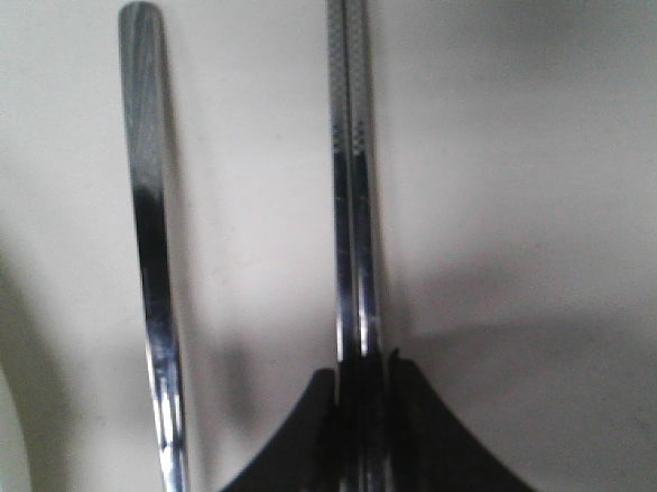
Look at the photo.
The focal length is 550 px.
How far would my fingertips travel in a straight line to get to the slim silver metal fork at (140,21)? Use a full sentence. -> The slim silver metal fork at (140,21) is located 10.0 cm from the end effector's fingertips.
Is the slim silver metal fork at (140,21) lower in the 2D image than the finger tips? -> No.
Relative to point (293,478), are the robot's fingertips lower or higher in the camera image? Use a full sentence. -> In the camera image, the robot's fingertips appear higher than point (293,478).
